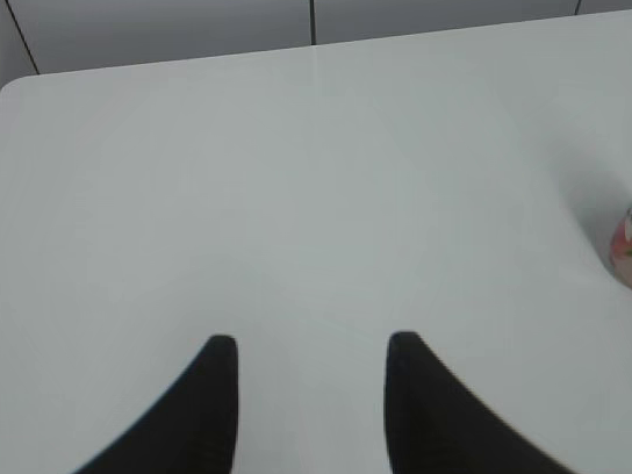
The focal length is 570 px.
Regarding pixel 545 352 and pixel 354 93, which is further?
pixel 354 93

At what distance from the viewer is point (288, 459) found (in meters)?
0.37

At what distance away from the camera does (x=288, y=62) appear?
710 millimetres

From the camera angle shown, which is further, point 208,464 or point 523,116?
point 523,116

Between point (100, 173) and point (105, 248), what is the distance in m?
0.11

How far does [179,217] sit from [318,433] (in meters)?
0.24

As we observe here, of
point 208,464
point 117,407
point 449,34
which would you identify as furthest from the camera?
point 449,34

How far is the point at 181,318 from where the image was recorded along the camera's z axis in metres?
0.45

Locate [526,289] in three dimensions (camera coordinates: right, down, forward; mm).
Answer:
(162, 40, 450)

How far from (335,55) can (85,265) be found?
408mm

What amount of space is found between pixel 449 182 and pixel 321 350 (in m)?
0.21

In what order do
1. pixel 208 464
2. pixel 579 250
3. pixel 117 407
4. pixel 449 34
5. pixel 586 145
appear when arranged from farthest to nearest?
1. pixel 449 34
2. pixel 586 145
3. pixel 579 250
4. pixel 117 407
5. pixel 208 464

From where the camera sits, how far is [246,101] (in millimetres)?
652

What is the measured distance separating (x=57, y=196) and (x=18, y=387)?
0.21 m

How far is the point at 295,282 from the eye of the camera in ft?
1.53

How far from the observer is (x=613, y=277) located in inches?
17.95

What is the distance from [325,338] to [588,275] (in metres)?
0.21

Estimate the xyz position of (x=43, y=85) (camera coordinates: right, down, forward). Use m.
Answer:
(-0.340, -0.189, 0.700)

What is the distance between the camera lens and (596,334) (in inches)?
16.59

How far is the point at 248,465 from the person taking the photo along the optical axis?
36.8 cm

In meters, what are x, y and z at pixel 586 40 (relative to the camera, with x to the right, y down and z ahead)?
(0.331, -0.242, 0.707)

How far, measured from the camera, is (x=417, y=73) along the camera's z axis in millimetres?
674

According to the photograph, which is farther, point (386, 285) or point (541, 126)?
point (541, 126)
